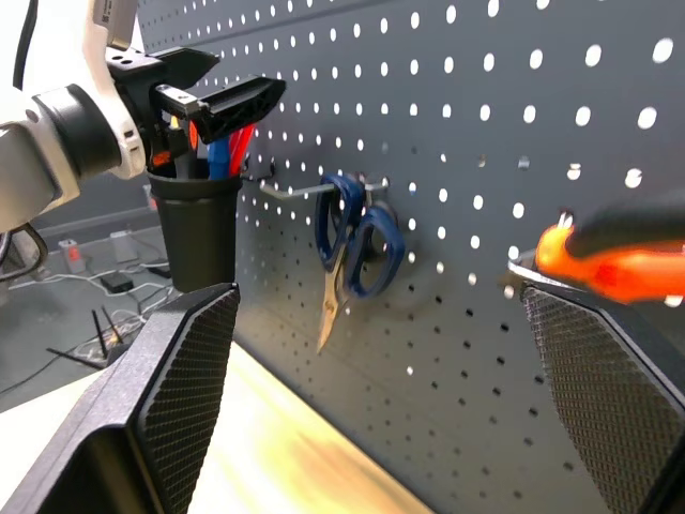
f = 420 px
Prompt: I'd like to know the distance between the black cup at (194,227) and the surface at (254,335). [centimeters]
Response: 23.4 centimeters.

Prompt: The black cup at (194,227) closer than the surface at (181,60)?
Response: No.

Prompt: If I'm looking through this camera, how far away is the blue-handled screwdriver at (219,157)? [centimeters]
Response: 33.8 centimeters.

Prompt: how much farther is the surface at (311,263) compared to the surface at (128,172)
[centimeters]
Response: 13.7 centimeters.

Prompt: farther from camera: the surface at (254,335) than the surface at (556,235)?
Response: Yes.

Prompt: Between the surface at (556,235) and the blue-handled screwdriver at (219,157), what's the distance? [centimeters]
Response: 26.3 centimeters.

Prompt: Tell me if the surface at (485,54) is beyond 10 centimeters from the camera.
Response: Yes.

